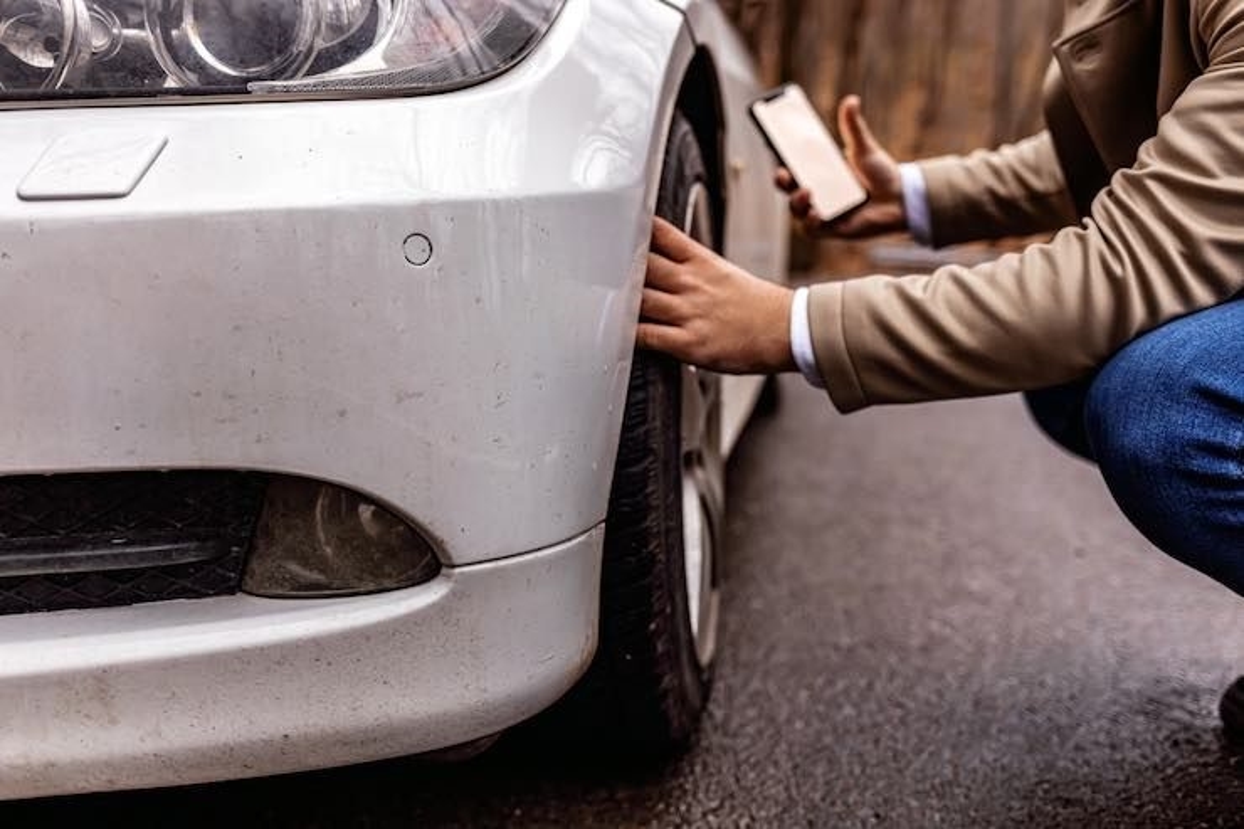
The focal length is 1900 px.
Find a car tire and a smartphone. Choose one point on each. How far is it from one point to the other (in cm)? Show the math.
Car tire: pixel (653, 538), depth ≈ 162.9 cm
Smartphone: pixel (807, 150), depth ≈ 211.5 cm
Offset across the image ≈ 43.9 cm
Depth offset = 211.5 - 162.9 = 48.6 cm
Straight-line distance = √(offset across the image² + depth offset²) = √(43.9² + 48.6²) = 65.5 cm
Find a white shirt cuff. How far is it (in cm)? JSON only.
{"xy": [804, 340], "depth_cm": 161.0}
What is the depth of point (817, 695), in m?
1.99
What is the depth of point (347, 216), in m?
1.37
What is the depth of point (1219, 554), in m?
1.55
